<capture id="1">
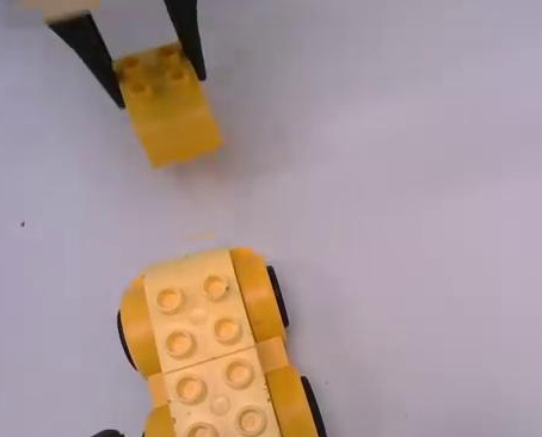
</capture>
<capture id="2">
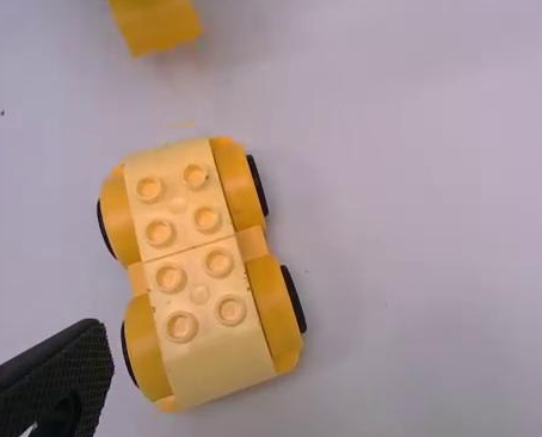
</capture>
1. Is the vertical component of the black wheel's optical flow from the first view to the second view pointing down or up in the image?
up
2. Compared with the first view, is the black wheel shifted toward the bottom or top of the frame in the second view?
top
